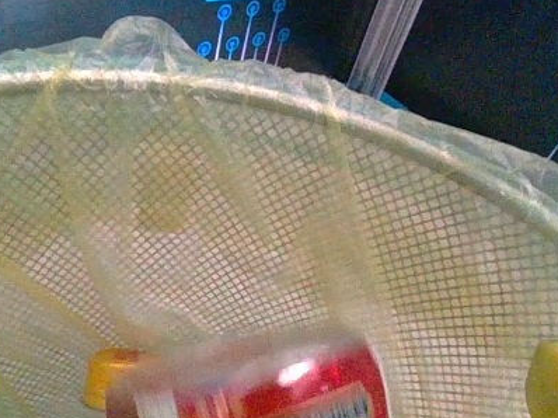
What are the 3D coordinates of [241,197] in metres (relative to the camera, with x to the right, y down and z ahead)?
(-0.013, -0.004, 0.183)

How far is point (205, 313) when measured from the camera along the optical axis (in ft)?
0.726

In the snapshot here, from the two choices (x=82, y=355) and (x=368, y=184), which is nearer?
(x=368, y=184)

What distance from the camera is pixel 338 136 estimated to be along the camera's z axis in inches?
6.48

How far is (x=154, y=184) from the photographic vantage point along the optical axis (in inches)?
6.96

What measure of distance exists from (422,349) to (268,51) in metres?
0.485

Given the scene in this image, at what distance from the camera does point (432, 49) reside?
27.19 inches

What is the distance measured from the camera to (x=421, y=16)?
68.5 centimetres

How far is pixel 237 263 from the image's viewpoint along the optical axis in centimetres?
20.5

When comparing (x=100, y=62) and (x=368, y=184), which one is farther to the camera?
(x=368, y=184)

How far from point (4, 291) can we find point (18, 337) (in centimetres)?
2.8

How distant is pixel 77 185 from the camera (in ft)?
0.548

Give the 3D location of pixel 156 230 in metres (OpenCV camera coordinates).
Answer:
(-0.043, 0.007, 0.191)

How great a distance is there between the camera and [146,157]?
0.552ft

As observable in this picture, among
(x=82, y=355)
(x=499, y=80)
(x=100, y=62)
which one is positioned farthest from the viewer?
(x=499, y=80)

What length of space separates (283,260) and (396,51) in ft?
1.934

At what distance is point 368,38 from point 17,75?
0.638 m

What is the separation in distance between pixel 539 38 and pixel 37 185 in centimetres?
58.6

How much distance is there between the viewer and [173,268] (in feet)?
0.674

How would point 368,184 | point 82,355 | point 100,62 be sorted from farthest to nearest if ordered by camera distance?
point 82,355 > point 368,184 > point 100,62

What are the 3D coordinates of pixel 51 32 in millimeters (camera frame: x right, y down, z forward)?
(-187, -144, 427)

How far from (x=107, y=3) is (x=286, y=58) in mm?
256

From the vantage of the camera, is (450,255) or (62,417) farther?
(62,417)
